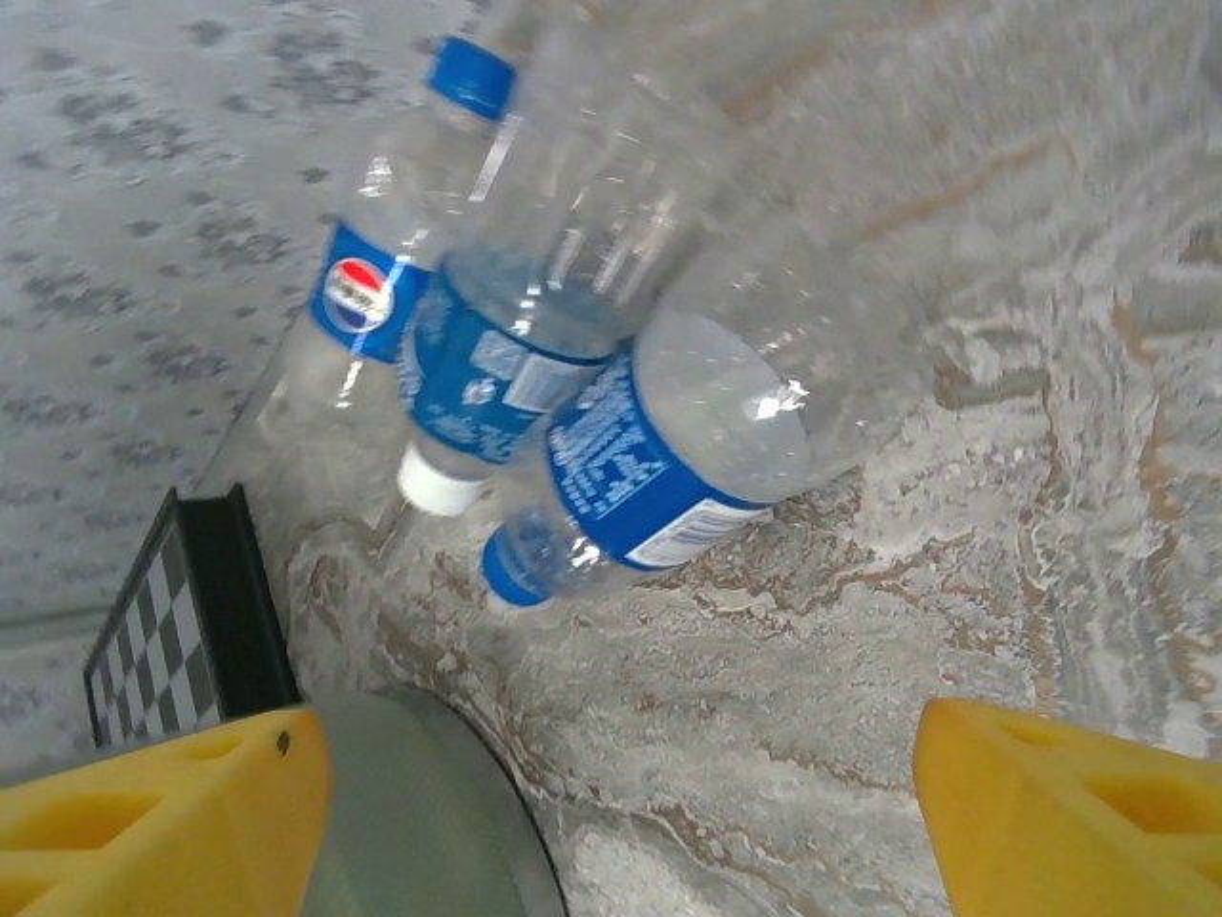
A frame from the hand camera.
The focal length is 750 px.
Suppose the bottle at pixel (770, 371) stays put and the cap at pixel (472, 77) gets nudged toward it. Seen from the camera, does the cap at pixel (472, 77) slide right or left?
Right.
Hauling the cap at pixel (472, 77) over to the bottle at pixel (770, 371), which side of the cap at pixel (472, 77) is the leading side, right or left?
Right.
